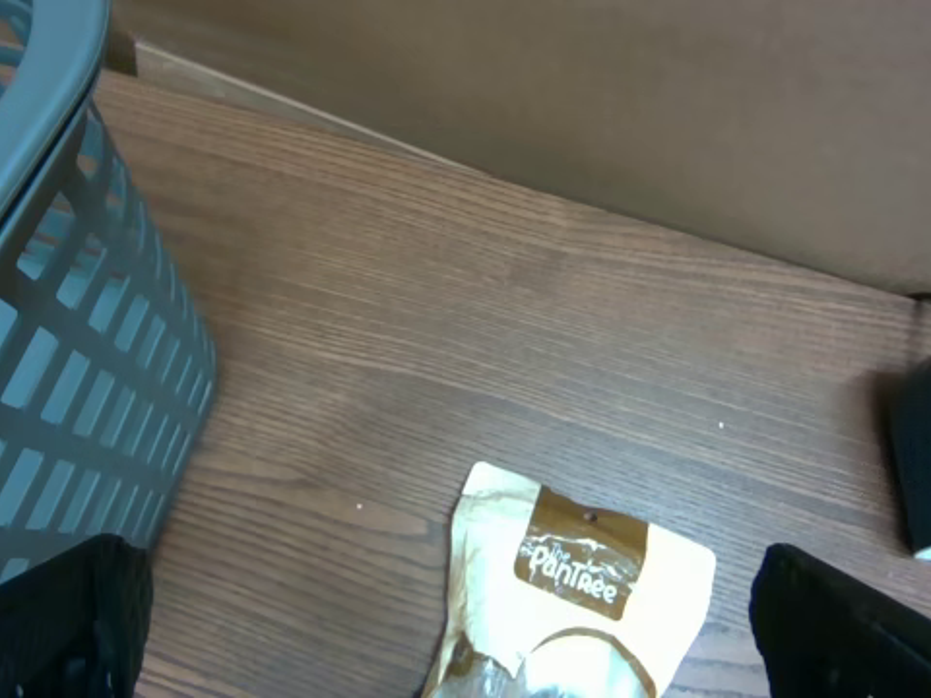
From the end effector fingertips to the packet located at x=578, y=584 it is 294 millimeters.
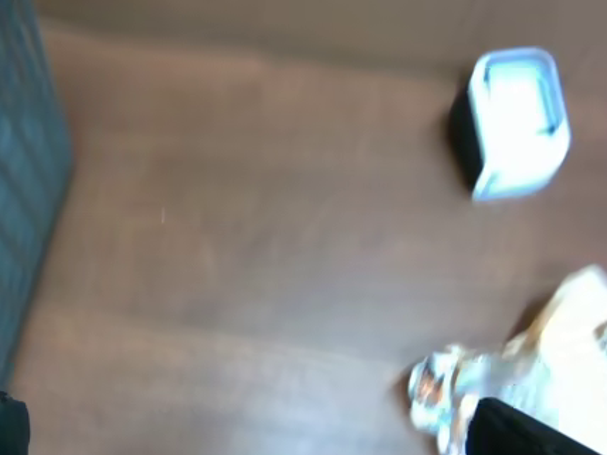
From the end effector fingertips to the packet located at x=592, y=373 it is 391 millimeters.
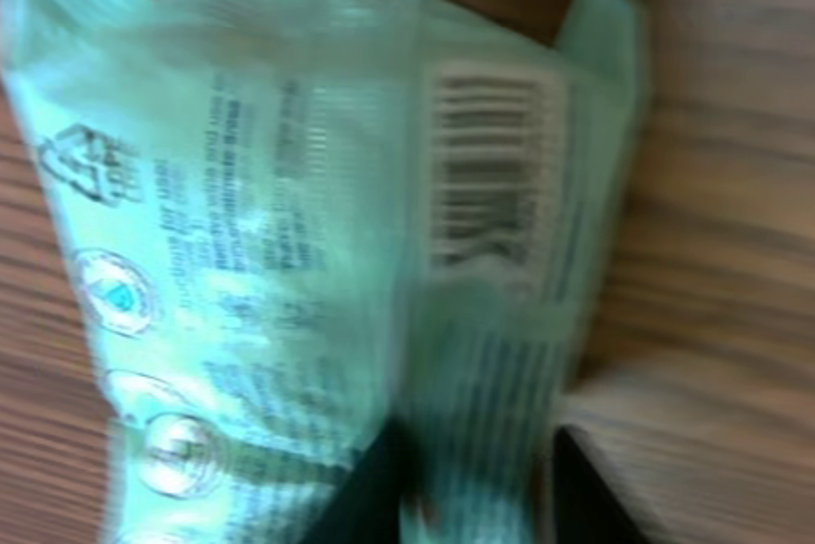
From the end effector fingertips to the teal packet located at x=328, y=157 it is 53 millimeters.
